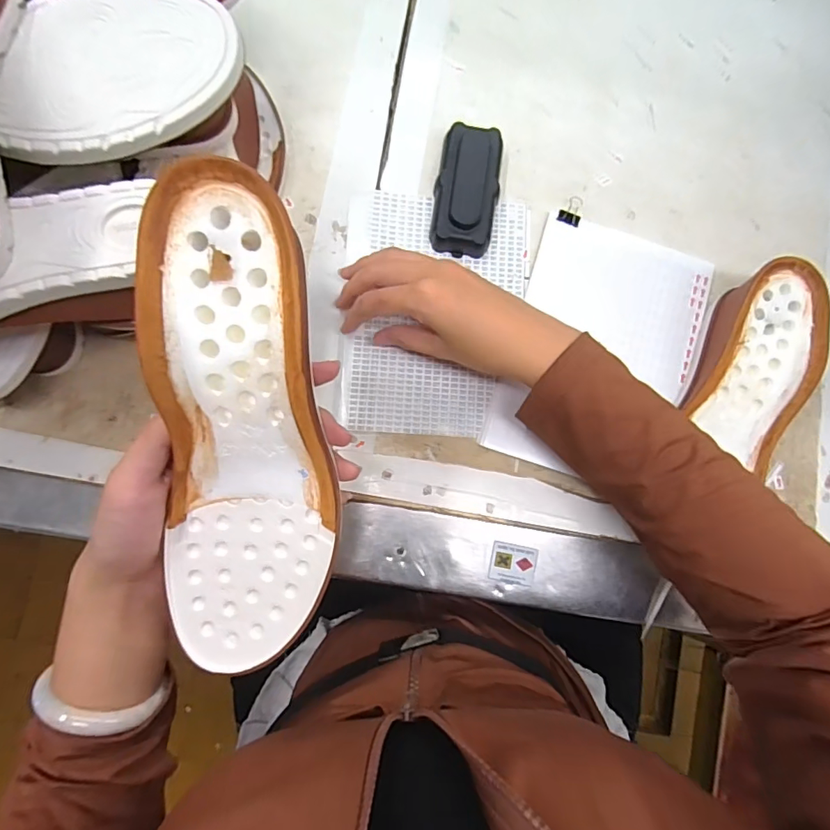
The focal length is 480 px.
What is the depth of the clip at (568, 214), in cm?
41.1
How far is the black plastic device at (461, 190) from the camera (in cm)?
39.9
